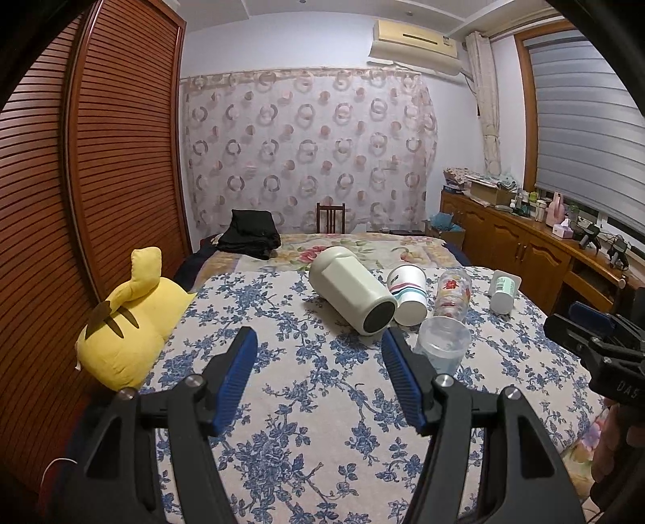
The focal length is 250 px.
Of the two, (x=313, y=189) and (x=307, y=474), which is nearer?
(x=307, y=474)

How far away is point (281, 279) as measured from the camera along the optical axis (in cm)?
48.7

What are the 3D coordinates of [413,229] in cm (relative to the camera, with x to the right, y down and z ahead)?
(88.2, -36.2, 221.8)

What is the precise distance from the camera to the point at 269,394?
0.810 ft

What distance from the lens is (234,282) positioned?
476mm

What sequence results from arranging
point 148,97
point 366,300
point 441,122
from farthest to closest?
1. point 441,122
2. point 148,97
3. point 366,300

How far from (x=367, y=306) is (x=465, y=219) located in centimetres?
194.8

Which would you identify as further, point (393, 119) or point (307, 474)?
point (393, 119)

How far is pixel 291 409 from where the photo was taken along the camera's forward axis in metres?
0.230

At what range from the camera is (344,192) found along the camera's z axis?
2.112m

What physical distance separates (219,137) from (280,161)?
598mm

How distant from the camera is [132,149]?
26.53 inches

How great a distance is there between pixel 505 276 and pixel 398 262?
0.818 meters

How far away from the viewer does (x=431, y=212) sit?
2.241 m

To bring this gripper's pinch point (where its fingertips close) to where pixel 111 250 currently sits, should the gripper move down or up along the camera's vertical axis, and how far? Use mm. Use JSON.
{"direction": "up", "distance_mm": 95}

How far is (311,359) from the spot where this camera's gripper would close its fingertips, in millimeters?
187

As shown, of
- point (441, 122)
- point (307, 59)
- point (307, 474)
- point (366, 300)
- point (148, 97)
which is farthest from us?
point (441, 122)

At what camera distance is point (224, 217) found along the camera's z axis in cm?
210.9

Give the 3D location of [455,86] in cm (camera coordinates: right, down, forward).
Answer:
(132.8, -178.9, 167.7)

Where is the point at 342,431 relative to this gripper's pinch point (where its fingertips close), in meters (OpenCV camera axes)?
(0.022, 0.126, 0.075)

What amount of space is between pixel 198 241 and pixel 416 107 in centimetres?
239.9

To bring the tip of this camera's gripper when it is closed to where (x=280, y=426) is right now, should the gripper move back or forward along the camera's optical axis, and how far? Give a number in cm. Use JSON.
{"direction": "forward", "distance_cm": 7.9}

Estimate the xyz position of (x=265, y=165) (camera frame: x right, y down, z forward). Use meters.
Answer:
(-0.473, -0.875, 1.959)

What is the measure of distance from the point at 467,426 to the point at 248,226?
4.349ft

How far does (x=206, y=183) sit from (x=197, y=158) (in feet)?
0.841

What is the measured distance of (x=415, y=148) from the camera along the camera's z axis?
6.320 feet

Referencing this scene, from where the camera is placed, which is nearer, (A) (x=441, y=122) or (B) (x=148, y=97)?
(B) (x=148, y=97)
